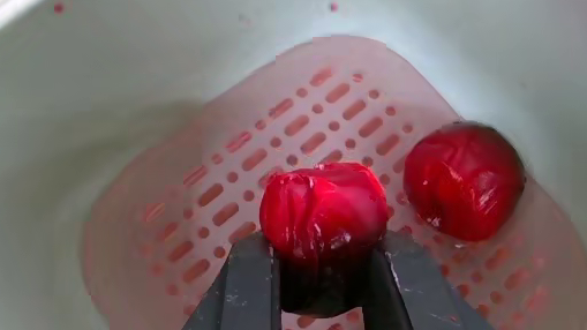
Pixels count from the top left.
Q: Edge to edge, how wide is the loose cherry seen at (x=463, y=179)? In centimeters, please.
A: approx. 3.1cm
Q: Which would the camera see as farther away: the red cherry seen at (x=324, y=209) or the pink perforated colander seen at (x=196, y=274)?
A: the pink perforated colander
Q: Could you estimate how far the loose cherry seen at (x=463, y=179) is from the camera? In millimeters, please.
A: approx. 117mm
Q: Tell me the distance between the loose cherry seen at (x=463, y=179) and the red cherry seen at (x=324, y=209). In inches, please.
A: approx. 2.3in
